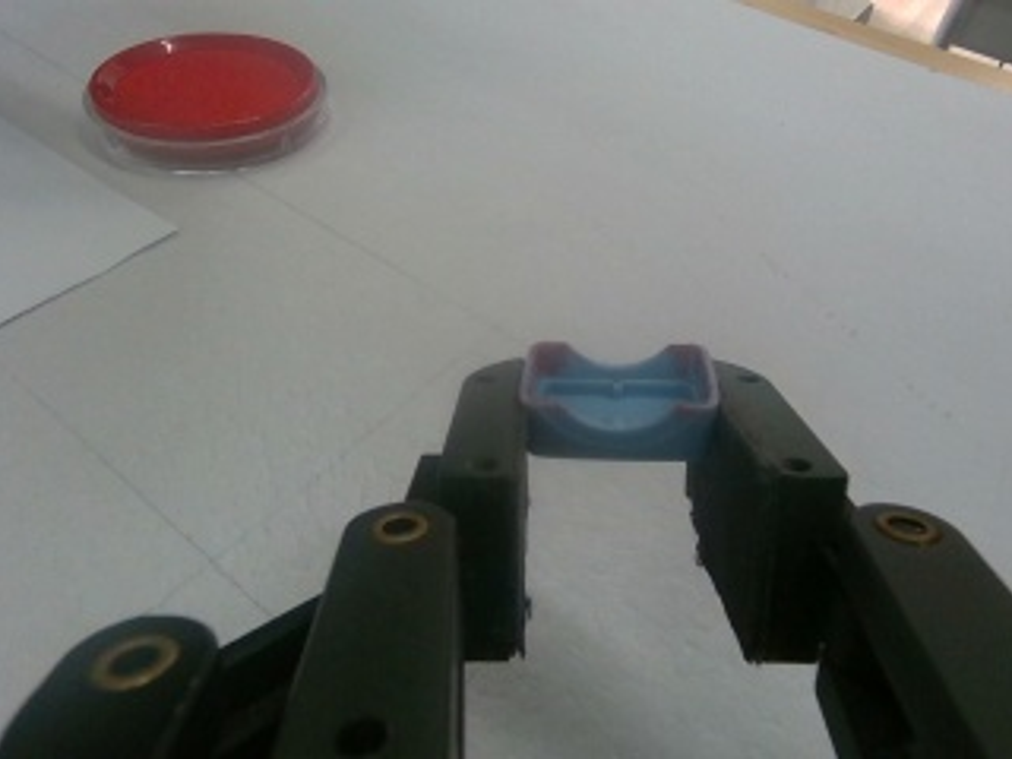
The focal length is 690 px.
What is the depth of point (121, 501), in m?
0.147
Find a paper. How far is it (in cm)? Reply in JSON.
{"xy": [7, 229], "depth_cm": 20.1}
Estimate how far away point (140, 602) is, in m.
0.133
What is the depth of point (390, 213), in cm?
22.4
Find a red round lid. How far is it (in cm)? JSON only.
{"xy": [188, 86], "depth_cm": 24.3}
